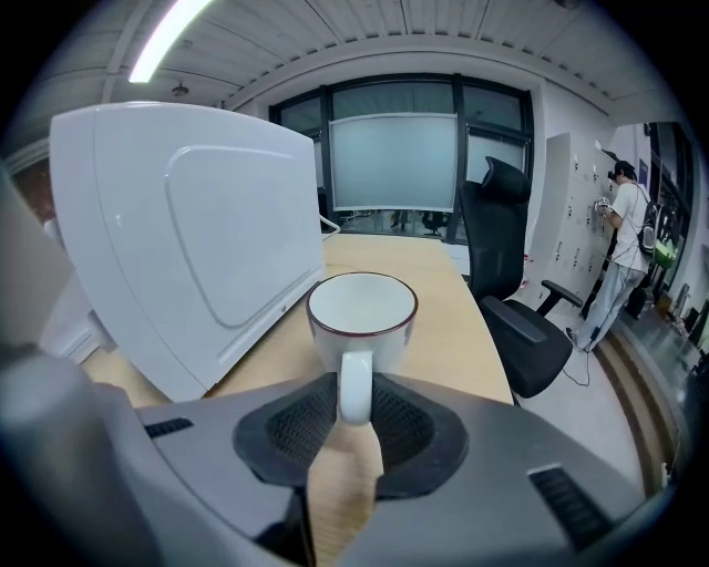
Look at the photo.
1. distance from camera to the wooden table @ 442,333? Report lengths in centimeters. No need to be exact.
Depth: 22 cm.
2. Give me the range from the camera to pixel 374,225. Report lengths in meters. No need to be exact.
2.42 m, roughly.
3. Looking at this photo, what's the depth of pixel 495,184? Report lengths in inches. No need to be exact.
Somewhere near 19 in.
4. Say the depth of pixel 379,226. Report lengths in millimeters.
Somewhere near 2415 mm.
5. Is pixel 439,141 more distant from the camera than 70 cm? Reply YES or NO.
YES.
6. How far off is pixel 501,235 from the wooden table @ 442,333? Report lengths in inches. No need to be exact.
29 in
